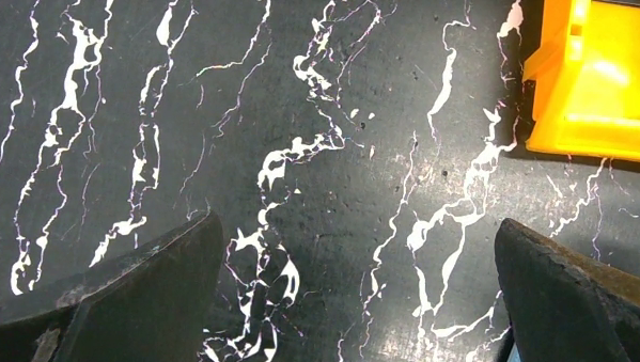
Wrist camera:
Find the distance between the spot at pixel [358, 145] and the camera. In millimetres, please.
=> 310 mm
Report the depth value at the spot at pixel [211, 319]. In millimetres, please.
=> 310 mm
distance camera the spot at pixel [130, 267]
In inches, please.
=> 4.1 in
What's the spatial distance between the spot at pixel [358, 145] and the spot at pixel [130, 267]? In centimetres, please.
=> 22.1 cm
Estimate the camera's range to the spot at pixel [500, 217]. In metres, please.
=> 0.297 m
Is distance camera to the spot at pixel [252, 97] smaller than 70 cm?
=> yes
